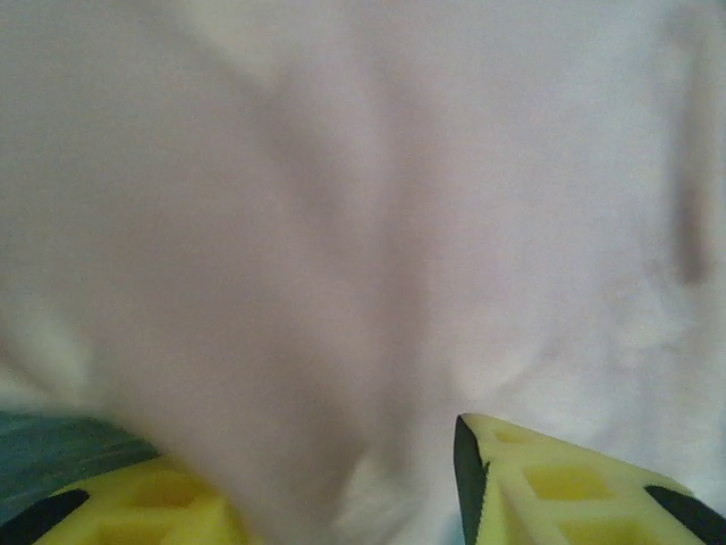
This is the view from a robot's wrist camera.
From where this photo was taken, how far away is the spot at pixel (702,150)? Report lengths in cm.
17.6 centimetres
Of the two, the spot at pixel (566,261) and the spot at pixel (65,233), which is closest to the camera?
the spot at pixel (65,233)
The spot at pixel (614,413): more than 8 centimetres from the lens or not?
yes
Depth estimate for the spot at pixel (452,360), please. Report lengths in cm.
12.1 centimetres
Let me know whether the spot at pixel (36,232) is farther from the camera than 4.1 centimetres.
yes
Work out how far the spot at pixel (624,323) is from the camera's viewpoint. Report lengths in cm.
16.4 centimetres
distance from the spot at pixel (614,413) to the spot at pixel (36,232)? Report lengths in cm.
19.1 centimetres
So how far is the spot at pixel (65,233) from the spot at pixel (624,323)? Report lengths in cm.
17.5 centimetres
